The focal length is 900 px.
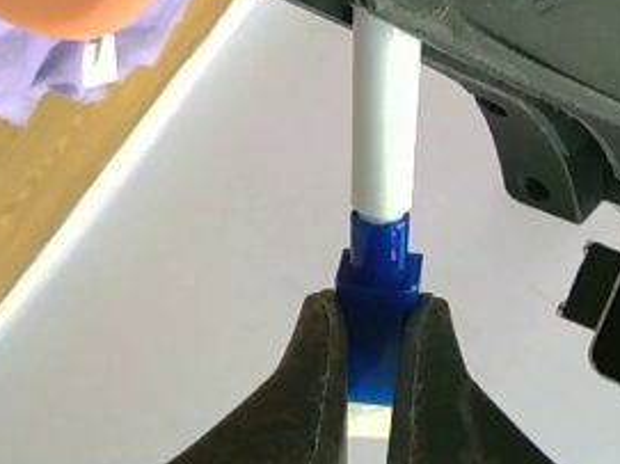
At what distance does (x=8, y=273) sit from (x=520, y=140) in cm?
59.7

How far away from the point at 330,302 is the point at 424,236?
0.547 m

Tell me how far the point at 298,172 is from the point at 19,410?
294 mm

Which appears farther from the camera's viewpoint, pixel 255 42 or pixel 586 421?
pixel 255 42

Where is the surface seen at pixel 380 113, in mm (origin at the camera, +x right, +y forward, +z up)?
(10, 123, 16)

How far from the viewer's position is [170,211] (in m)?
0.742

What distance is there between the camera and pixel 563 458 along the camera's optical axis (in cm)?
62.9

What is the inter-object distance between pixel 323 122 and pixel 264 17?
4.17 inches

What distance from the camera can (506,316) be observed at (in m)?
0.653

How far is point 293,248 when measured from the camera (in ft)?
2.321

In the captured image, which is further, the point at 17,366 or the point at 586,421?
the point at 17,366

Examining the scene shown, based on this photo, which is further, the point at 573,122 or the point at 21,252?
the point at 21,252

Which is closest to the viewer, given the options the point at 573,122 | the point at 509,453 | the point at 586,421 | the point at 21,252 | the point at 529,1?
the point at 509,453

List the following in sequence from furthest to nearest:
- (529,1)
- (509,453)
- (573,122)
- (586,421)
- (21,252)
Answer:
(21,252), (586,421), (573,122), (529,1), (509,453)

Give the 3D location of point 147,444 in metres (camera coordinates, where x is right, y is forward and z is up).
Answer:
(-0.123, 0.718, -0.163)

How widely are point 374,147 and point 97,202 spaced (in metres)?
0.646

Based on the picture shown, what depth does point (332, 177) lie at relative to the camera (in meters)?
0.707

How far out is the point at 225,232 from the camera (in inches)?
28.56

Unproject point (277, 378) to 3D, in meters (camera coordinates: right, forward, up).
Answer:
(-0.004, 0.108, -0.017)

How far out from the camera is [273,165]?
722mm

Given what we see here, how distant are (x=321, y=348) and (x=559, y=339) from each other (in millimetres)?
556

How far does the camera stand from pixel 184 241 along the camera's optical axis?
2.410ft

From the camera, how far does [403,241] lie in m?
0.135
